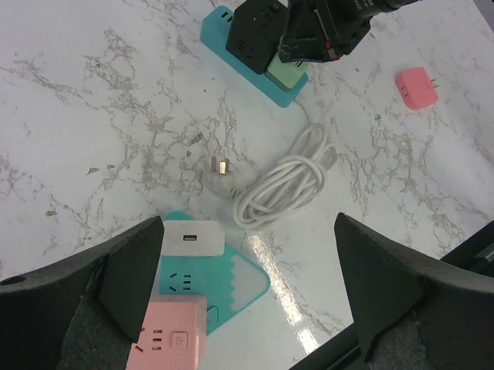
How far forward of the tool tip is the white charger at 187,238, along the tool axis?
about 2 inches
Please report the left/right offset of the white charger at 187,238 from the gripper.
2 inches left
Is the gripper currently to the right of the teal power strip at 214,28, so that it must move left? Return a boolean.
true
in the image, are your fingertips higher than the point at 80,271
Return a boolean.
true
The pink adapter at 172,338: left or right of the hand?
left
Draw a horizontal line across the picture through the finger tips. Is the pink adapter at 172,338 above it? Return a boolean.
false
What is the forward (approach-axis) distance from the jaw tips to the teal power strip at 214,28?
about 13 inches
